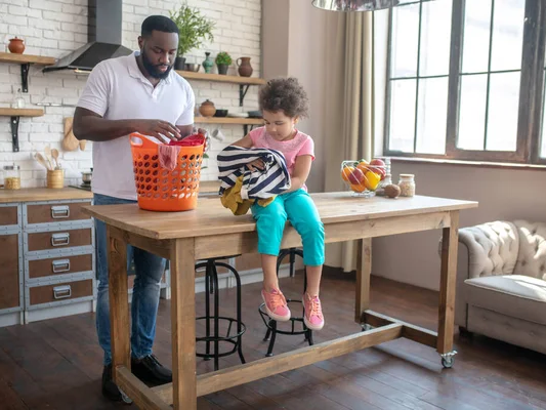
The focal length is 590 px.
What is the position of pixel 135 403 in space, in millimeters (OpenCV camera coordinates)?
(-582, 840, 2478)

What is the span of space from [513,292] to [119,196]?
7.48ft

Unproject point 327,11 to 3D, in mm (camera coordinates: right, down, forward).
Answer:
(505, -1797, 5471)

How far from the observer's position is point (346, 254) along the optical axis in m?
5.26

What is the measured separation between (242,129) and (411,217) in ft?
9.54

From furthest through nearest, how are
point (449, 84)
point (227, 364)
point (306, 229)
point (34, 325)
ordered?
point (449, 84) → point (34, 325) → point (227, 364) → point (306, 229)

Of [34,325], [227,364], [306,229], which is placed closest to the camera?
[306,229]

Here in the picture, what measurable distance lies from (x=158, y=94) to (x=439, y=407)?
1.96 m

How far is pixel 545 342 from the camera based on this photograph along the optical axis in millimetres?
3288

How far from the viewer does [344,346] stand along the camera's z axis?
10.1 ft

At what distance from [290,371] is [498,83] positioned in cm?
282

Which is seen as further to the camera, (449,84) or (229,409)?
(449,84)

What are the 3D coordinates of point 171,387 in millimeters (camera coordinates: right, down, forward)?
(-440, 792, 2535)

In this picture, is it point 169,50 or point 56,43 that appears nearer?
point 169,50

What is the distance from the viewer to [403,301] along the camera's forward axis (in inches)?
179

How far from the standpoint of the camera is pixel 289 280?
5207 millimetres

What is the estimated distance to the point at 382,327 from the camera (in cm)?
338

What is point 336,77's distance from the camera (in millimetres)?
5359

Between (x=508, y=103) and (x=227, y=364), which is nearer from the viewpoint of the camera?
(x=227, y=364)

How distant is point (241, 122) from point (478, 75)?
6.55 feet

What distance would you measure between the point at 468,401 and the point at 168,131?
1.90 metres

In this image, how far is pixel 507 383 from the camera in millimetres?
3056

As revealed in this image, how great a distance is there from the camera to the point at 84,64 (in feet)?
13.3
